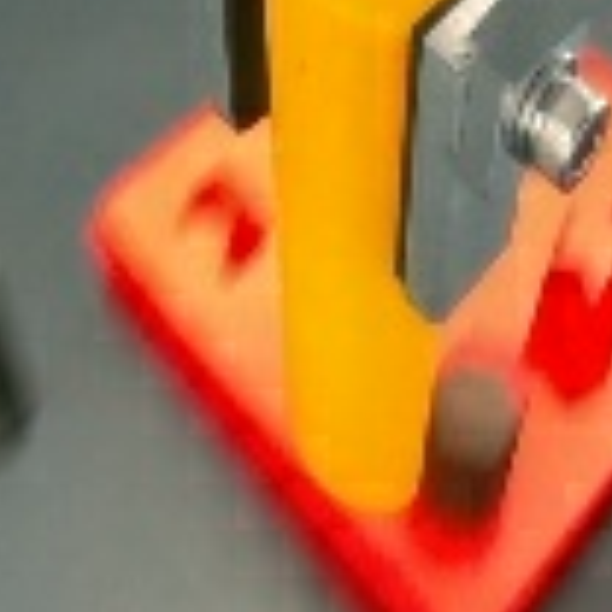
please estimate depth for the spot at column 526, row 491 I'd estimate 35.8 cm.
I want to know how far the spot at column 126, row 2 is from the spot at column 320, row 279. About 46.1 cm.
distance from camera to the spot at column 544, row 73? It's about 10.4 cm away.
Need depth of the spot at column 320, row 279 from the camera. Maybe 14.5 cm.
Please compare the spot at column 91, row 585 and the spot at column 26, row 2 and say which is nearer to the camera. The spot at column 91, row 585 is closer to the camera.
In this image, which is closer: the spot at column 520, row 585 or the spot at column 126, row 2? The spot at column 520, row 585 sits closer.
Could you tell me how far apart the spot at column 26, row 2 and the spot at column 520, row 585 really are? Around 40.8 cm.
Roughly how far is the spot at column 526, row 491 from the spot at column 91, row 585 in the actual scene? 18.7 cm or so.
